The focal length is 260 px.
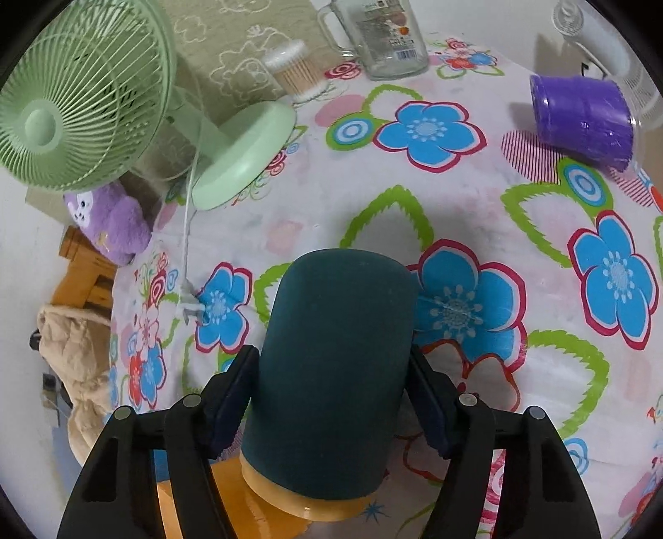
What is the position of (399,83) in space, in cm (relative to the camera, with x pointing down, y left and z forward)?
(-20.8, -7.3, 19.9)

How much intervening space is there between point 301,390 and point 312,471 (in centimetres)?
3.1

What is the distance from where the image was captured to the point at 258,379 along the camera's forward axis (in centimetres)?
9.6

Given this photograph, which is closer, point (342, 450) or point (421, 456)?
point (342, 450)

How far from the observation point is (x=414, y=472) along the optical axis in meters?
0.099

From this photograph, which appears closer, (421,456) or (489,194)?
(421,456)

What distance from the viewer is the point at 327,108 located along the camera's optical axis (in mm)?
231

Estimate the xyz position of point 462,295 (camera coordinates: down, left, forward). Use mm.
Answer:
(6, -69, 120)

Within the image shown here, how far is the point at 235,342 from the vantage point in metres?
0.177

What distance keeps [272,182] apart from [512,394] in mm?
242

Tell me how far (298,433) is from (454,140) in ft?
0.662

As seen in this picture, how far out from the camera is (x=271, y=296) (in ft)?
0.575

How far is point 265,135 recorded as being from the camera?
233mm

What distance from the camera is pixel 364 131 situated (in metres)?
0.192

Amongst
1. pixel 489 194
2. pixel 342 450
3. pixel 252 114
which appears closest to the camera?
pixel 342 450

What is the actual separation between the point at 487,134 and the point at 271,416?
8.58 inches

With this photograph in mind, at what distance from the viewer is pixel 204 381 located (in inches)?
7.08
